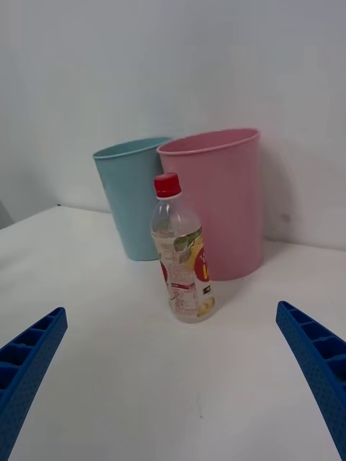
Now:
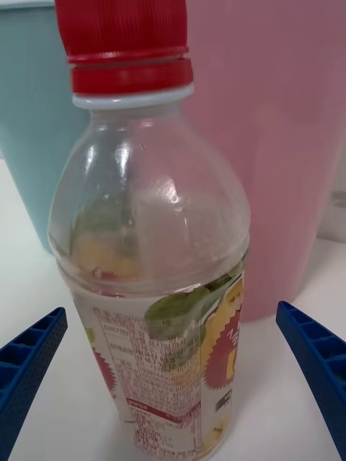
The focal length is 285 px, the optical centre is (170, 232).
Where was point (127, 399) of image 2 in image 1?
[171, 283]
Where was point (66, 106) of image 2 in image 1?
[143, 186]
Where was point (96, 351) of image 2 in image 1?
[161, 263]
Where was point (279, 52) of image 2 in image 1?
[214, 171]
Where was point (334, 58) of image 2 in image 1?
[235, 170]
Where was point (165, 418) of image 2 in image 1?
[183, 289]
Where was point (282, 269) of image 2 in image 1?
[240, 250]
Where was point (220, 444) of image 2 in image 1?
[210, 317]
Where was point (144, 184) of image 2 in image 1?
[172, 213]
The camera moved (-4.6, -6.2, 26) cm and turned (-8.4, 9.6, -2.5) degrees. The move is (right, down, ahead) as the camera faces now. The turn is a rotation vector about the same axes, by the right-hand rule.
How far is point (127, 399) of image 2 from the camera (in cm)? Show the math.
Same point in image 1: (171, 283)
Lens distortion: small
With the camera's turn undone = (171, 283) rotated by (8.4, -9.6, 2.5) degrees = (122, 240)
Parallax in y = 240 - 399 = -159 px
Pixels from centre = 240 - 232 = 8 px
Depth = (focal length * move down - pixels from centre * move ahead) / parallax = (285 * (-6.2) - 8 * 26) / (-159) = (-1767 - 208) / (-159) = -1975 / (-159) = 12.4 cm
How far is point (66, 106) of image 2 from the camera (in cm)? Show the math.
Same point in image 1: (143, 186)
Lens distortion: small
With the camera's turn undone = (143, 186) rotated by (8.4, -9.6, 2.5) degrees = (95, 137)
Parallax in y = 137 - 106 = 31 px
Pixels from centre = 137 - 232 = -95 px
Depth = (focal length * move down - pixels from centre * move ahead) / parallax = (285 * (-6.2) - (-95) * 26) / 31 = (-1767 - (-2470)) / 31 = 703 / 31 = 22.7 cm
